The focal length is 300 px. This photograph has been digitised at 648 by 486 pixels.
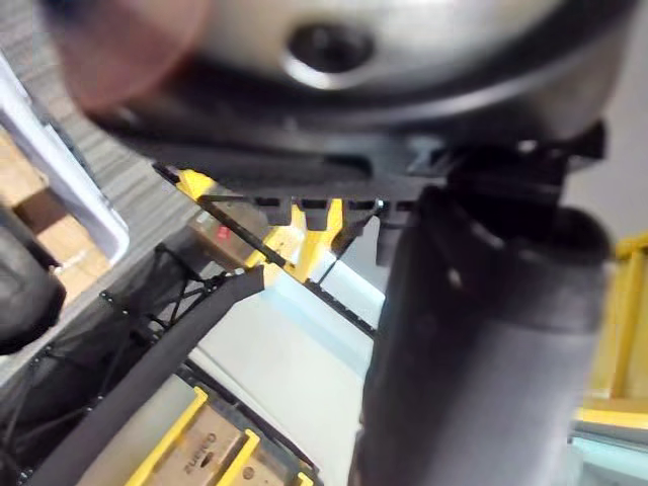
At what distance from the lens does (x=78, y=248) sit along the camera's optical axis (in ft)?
1.220

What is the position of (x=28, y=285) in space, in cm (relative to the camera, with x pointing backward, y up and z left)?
(-31.8, -2.6, 32.6)

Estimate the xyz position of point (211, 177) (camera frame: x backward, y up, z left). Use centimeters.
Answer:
(-6.4, 1.7, 2.6)

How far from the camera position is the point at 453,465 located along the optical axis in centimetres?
4.8

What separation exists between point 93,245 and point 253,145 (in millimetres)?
473

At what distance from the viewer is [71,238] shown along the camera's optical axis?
0.353 meters

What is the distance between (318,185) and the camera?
0.063m

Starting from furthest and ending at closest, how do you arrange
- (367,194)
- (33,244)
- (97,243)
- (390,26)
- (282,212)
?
(97,243)
(33,244)
(282,212)
(367,194)
(390,26)

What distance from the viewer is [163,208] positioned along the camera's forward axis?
1.287m

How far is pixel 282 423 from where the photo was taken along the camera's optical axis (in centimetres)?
160.0

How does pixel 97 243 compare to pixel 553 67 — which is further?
pixel 97 243

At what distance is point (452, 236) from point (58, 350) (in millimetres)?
1640

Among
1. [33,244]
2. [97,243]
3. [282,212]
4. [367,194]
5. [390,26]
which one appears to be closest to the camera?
[390,26]

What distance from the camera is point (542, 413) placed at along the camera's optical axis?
0.043 meters

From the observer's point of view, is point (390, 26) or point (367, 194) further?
point (367, 194)

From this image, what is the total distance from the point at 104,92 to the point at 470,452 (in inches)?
3.00

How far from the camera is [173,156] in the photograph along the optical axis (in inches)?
2.14

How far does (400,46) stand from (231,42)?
0.021m

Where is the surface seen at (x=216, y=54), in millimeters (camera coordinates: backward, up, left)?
(-40, 27, 16)

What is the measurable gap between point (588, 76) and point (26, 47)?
94.1cm

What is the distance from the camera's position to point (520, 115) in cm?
4.4

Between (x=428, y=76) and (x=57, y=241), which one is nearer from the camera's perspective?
(x=428, y=76)
